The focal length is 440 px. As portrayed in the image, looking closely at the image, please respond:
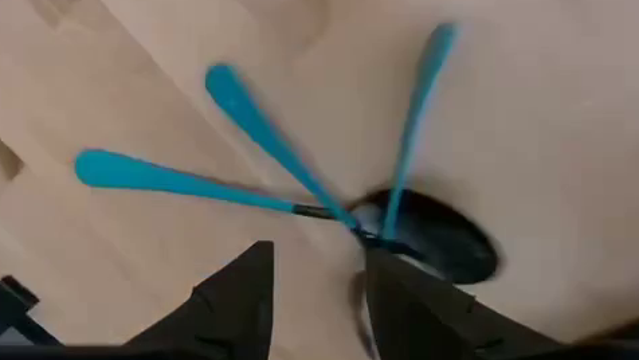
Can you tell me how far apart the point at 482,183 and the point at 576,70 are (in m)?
0.06

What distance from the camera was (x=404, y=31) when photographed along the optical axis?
6.85 inches

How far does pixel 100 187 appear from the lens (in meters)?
0.22

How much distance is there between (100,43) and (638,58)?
0.713 feet

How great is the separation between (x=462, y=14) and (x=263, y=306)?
141mm

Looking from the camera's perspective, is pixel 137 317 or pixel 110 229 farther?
pixel 137 317

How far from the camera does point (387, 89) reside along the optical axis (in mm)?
184

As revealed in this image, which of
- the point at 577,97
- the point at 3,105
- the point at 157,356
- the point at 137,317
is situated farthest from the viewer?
the point at 137,317

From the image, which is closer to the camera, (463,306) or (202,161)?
(463,306)

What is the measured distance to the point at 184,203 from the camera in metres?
0.22

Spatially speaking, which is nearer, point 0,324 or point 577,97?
point 577,97

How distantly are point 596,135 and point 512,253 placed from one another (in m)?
0.06

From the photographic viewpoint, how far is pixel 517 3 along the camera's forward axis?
16.7cm

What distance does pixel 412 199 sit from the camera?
0.661ft

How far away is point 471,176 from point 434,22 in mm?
69

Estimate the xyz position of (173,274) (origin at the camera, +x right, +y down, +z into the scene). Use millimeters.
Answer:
(-82, 53, 237)

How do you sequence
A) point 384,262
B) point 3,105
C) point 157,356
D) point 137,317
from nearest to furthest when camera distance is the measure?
point 157,356, point 384,262, point 3,105, point 137,317

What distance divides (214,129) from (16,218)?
0.13m

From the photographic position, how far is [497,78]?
179 millimetres

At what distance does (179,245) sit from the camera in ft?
0.75

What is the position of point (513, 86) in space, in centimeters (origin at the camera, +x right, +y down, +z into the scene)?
(7.7, -3.7, 18.0)

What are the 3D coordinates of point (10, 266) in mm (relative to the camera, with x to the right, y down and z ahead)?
(-187, 52, 246)

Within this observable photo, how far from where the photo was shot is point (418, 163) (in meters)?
0.20
